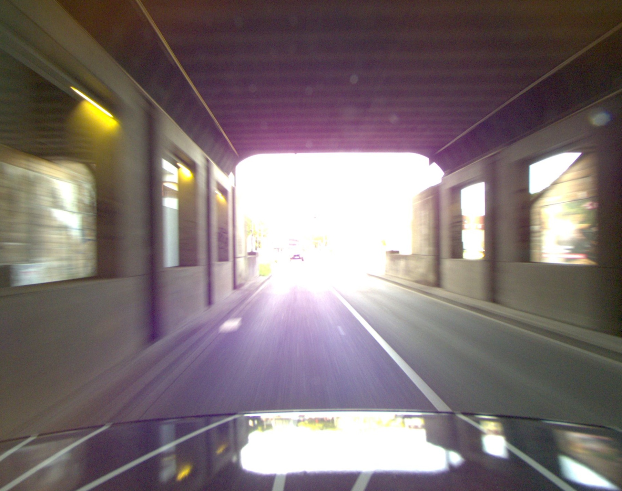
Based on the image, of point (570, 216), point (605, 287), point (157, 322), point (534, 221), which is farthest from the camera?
point (570, 216)

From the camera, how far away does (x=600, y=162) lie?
5.35 meters

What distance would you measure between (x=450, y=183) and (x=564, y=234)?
23.5ft

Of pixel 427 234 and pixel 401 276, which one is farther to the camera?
pixel 401 276

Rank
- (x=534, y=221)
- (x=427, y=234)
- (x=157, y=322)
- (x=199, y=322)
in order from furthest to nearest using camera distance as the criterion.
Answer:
(x=427, y=234), (x=534, y=221), (x=199, y=322), (x=157, y=322)

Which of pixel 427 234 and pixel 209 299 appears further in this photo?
pixel 427 234

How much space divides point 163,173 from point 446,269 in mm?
9224

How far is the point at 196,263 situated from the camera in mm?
7002

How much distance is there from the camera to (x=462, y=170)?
970 centimetres

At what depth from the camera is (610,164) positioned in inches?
205

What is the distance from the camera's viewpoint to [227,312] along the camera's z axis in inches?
315

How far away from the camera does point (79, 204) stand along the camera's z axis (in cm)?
388

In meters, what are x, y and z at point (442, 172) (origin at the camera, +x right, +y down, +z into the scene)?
(4.45, -2.50, 11.07)

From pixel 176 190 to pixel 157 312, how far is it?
10.5 feet

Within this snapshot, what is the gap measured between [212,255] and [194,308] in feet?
6.22

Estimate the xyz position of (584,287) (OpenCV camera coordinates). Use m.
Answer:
(4.69, 0.73, 5.64)

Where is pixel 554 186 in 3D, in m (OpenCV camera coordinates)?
(10.57, -2.55, 14.35)

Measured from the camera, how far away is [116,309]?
3.80m

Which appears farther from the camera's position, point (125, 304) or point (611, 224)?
point (611, 224)

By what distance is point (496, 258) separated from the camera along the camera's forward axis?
832 cm

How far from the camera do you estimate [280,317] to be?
781 cm

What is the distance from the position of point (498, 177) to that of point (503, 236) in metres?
1.48

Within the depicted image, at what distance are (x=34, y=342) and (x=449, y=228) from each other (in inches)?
417
